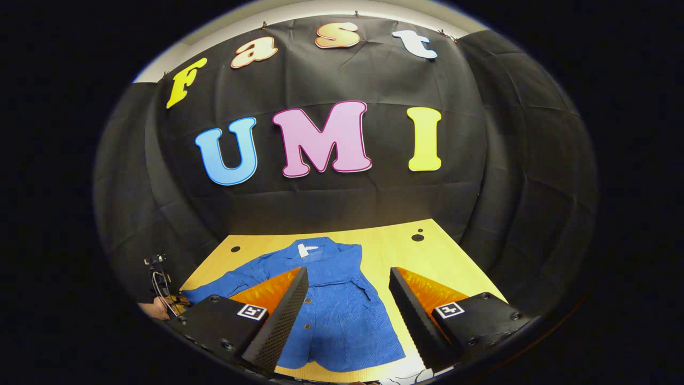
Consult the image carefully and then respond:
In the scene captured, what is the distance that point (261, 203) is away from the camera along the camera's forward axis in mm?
749

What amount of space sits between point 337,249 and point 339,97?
691 mm

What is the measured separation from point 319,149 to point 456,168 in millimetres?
646

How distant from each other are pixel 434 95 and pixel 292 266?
40.13 inches

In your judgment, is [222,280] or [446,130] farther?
[446,130]

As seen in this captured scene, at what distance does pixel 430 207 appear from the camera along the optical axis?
777 mm

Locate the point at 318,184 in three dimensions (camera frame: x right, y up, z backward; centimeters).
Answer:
(-10.5, 5.7, -71.3)

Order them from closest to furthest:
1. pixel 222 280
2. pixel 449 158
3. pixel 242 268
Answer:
pixel 222 280 < pixel 242 268 < pixel 449 158

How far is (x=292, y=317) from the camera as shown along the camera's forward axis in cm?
8.9

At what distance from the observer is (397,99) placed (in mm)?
571

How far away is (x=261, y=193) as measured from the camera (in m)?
0.726

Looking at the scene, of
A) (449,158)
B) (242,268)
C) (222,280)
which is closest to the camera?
(222,280)

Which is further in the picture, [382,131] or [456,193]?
[456,193]

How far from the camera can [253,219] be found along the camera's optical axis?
783mm

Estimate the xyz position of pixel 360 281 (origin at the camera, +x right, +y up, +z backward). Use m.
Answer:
(0.055, -0.301, -0.477)

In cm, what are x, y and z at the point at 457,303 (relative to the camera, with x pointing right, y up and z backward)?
(6.6, -7.0, -6.3)

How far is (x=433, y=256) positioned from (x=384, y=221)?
1.035ft

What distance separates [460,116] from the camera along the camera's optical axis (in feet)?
1.977

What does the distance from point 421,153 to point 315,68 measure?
1.998 feet

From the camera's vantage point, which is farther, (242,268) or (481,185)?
(481,185)

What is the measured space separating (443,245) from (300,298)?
672 mm

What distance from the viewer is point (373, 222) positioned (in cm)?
80.7

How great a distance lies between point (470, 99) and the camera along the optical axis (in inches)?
22.18
